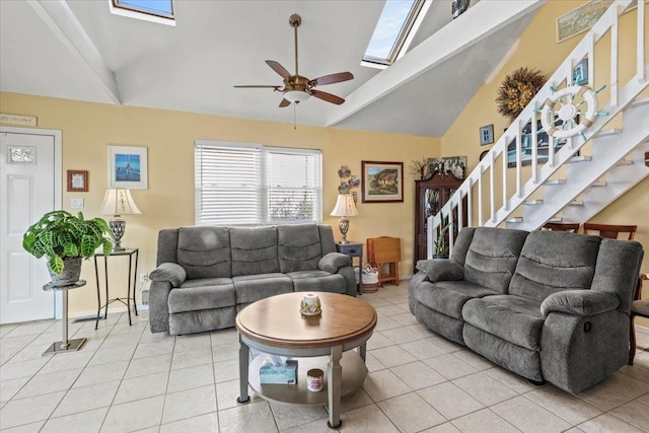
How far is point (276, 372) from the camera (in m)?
2.031
